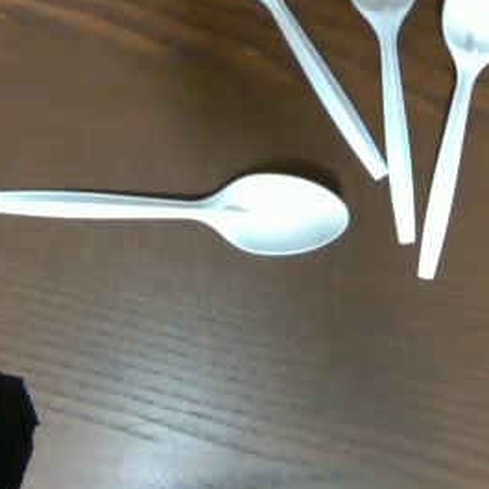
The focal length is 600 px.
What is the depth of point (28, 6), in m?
0.28
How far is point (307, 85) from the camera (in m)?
0.29
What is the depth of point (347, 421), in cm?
29.1
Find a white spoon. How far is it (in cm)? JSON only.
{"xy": [277, 214], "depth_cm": 28.1}
